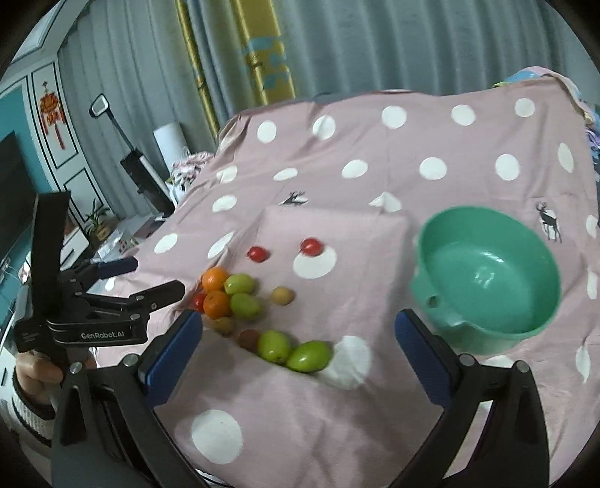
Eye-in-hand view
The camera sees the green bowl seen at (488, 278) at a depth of 24.6 centimetres.
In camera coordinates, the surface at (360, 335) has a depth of 21.8 centimetres.
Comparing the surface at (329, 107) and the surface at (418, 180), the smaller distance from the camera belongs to the surface at (418, 180).
